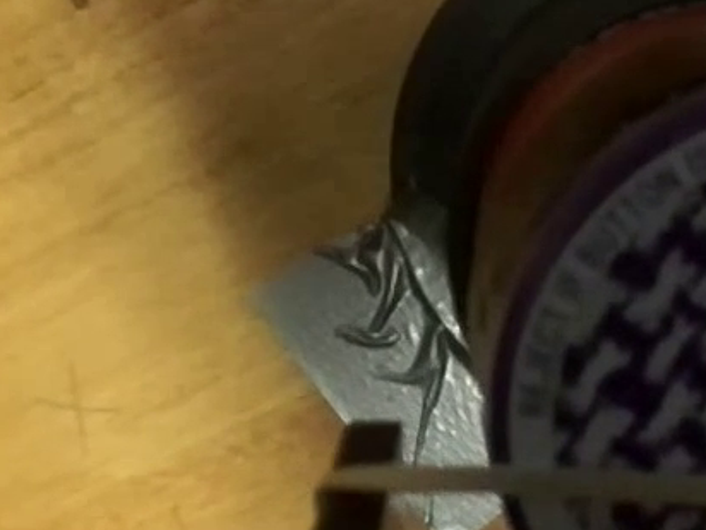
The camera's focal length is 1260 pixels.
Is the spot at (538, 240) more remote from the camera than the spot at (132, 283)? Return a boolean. False
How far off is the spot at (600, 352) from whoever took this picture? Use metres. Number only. 0.114
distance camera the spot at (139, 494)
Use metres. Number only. 0.279
